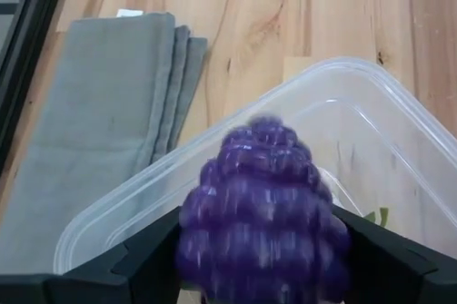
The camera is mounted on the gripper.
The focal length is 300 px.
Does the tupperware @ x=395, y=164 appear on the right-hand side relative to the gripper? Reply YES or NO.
YES.
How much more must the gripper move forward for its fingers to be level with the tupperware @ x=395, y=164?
9.5 cm.
